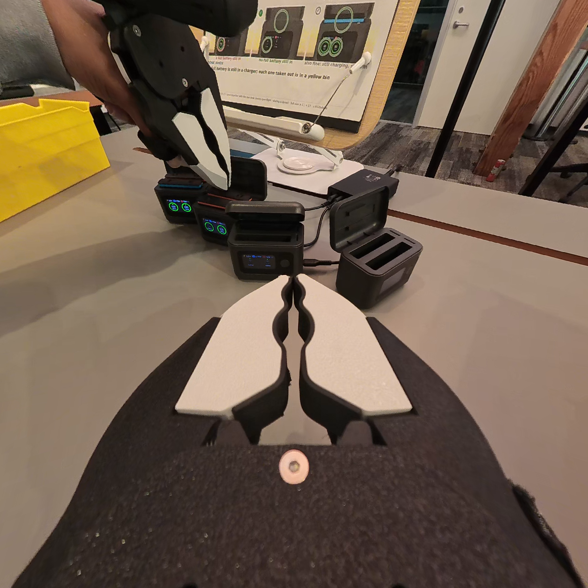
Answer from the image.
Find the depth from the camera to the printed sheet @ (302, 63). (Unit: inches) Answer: It's 12.1 inches away.
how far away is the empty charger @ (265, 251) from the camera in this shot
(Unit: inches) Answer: That's 9.6 inches.
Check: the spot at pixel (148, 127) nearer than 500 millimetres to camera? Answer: Yes.
